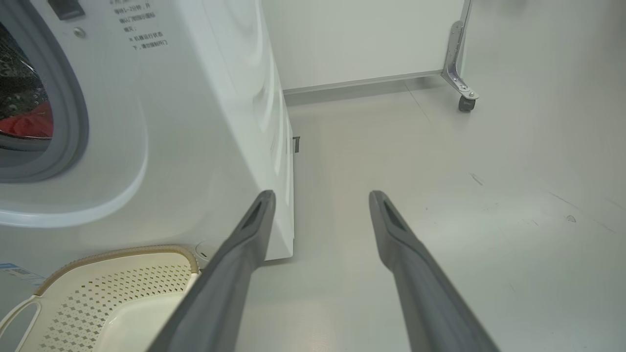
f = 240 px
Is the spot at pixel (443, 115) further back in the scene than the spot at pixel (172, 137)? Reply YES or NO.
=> YES
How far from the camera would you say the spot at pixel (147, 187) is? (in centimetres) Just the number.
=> 29.8
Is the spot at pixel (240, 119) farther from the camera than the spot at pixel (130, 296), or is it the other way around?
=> spot at pixel (130, 296)
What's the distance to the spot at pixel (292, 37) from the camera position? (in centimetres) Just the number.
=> 72.9
